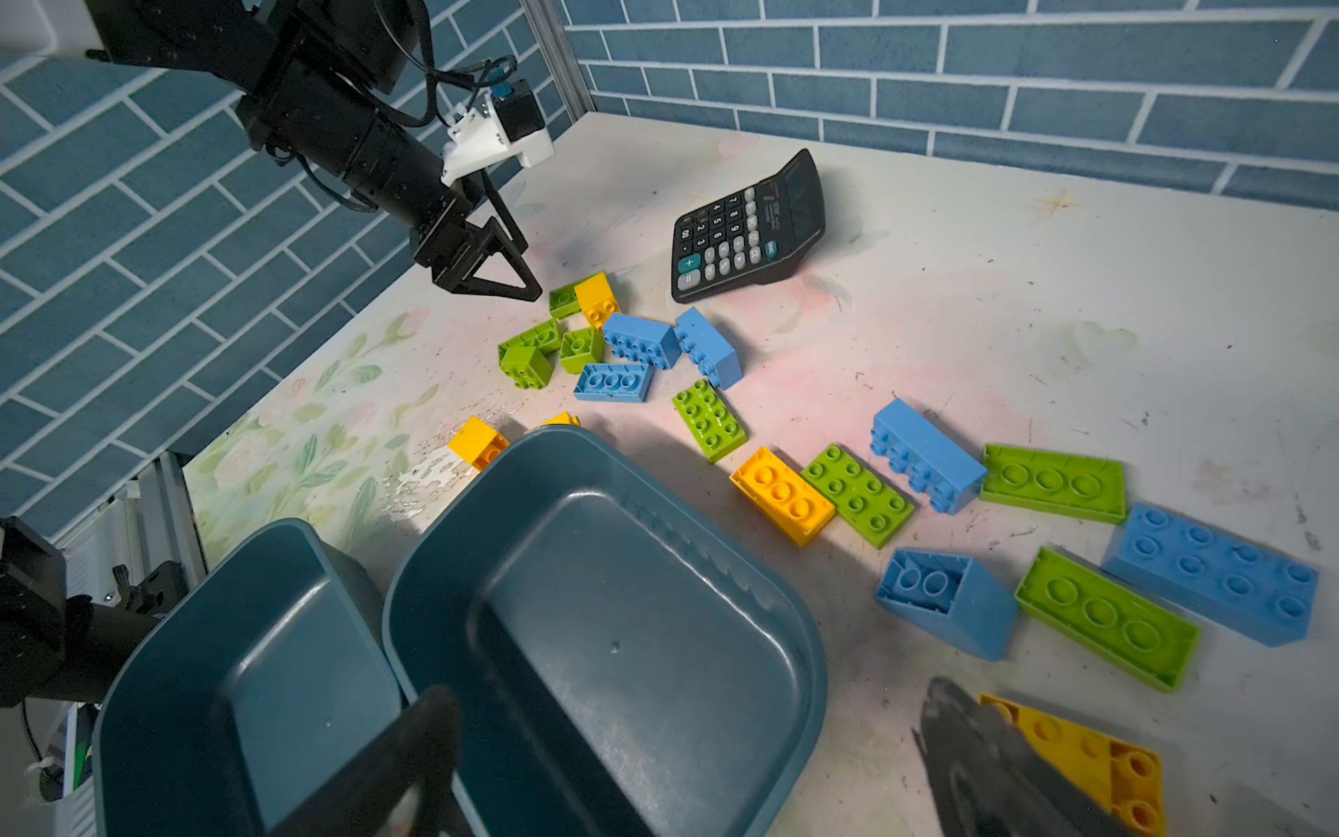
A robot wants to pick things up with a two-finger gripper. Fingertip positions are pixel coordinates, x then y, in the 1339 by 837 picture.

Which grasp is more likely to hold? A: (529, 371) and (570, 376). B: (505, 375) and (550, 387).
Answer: B

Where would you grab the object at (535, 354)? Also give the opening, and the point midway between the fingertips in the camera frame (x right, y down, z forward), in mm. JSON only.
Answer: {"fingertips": [[501, 376], [560, 375]], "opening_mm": 68, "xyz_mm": [-141, -54, 445]}

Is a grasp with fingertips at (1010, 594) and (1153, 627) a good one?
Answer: No

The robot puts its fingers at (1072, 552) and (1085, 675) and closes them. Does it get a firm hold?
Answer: Yes

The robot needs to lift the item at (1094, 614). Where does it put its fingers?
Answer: [[955, 664], [1058, 543]]

